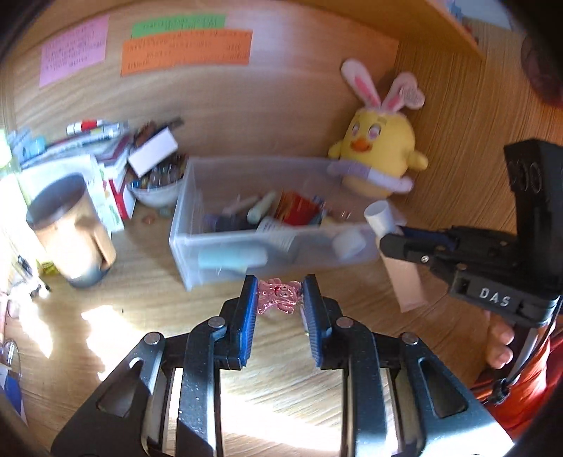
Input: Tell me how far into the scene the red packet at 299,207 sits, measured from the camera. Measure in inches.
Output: About 11.4 in.
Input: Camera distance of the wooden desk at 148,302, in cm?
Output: About 19.3 cm.
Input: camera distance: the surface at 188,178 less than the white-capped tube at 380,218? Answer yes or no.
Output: No.
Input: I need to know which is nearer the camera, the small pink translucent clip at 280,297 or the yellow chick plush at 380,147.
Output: The small pink translucent clip.
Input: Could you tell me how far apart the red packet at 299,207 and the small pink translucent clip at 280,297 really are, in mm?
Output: About 183 mm.
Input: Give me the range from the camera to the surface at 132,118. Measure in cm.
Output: About 25.7 cm.
